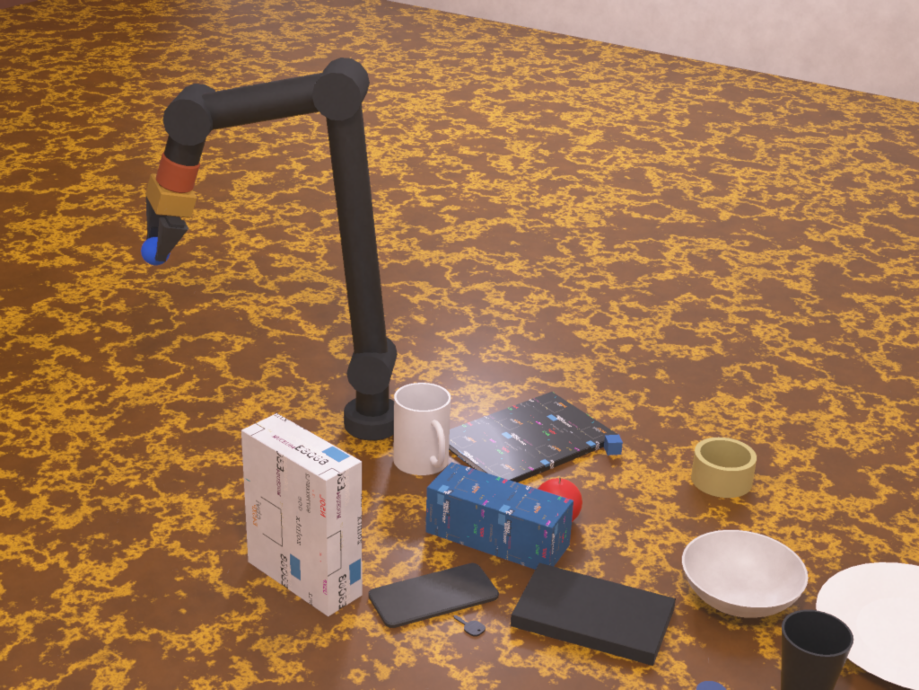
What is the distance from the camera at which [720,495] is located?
1956 mm

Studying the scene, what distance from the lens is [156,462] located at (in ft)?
6.524

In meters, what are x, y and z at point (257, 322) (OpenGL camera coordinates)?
(-0.370, 0.042, -2.401)

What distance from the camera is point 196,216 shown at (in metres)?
2.819

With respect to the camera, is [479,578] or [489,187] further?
[489,187]

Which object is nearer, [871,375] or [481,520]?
[481,520]

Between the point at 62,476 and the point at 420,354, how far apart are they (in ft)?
2.171

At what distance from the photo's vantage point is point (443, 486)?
1.821 m

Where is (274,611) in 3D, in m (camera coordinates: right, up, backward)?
(-0.239, -0.344, -1.696)

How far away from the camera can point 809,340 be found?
2.413 meters

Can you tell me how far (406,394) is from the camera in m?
1.998

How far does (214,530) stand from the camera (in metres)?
1.843

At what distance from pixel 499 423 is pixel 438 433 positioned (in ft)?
0.657

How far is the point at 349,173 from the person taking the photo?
187.0cm

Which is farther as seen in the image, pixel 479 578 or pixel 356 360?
pixel 356 360

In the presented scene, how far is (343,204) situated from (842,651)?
90.9cm

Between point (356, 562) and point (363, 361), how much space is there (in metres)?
0.398

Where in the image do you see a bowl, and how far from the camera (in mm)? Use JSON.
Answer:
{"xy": [744, 572], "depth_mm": 1790}
